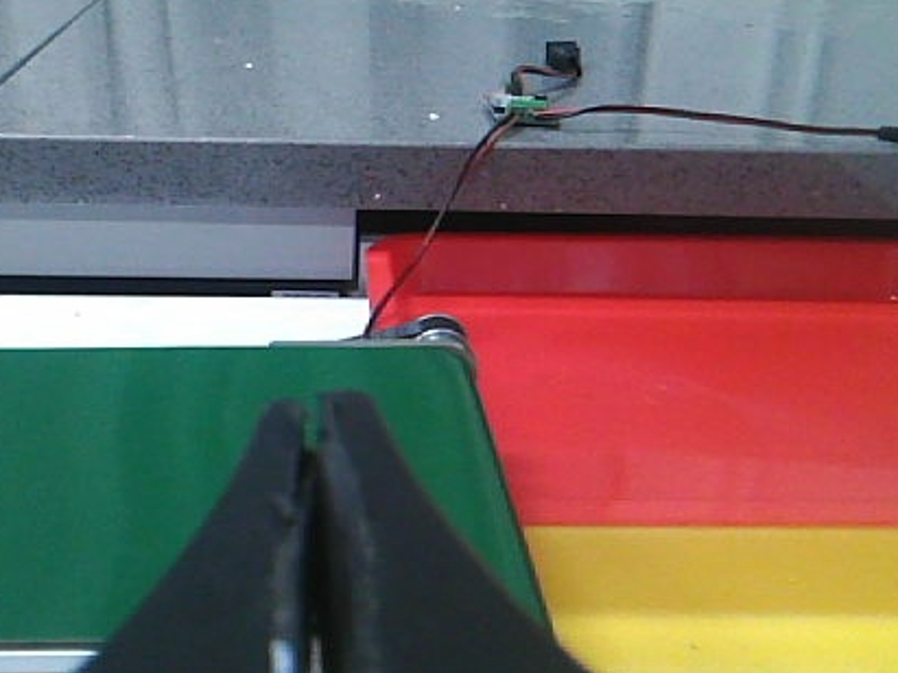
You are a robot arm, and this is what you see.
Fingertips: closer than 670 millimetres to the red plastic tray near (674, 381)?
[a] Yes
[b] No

[a]

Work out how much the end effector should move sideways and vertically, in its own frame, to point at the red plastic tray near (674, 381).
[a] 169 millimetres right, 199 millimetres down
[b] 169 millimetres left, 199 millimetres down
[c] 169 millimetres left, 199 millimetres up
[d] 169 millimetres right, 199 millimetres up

[a]

